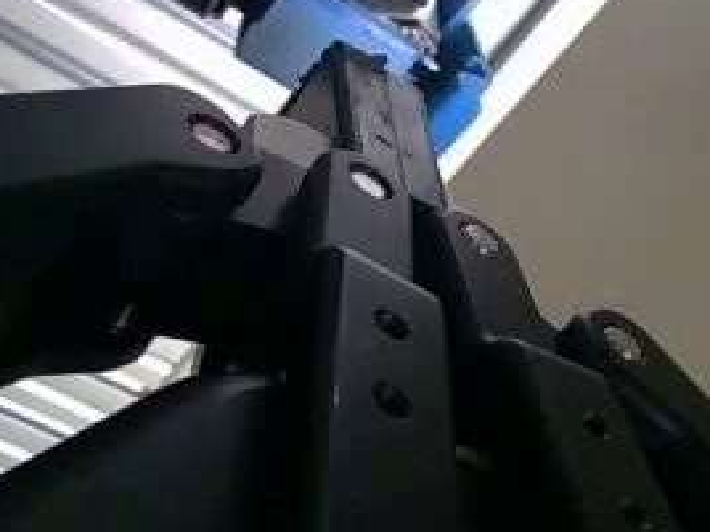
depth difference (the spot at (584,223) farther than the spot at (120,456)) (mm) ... 1346
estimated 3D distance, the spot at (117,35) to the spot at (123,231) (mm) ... 265
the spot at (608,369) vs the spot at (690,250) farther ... spot at (690,250)
